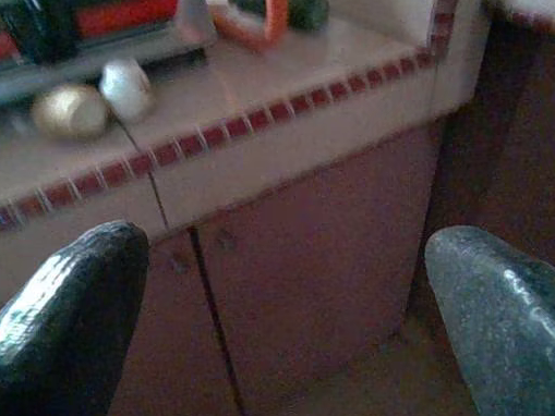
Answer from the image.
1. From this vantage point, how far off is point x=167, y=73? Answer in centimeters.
That's 41.0 cm.
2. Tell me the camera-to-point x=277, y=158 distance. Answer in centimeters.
Estimated at 38.0 cm.
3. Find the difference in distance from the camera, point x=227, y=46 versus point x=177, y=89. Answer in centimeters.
Point x=227, y=46 is farther by 6.5 cm.
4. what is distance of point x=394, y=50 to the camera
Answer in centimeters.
Looks like 41.3 cm.
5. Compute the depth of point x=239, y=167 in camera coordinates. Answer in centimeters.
Depth: 36.3 cm.
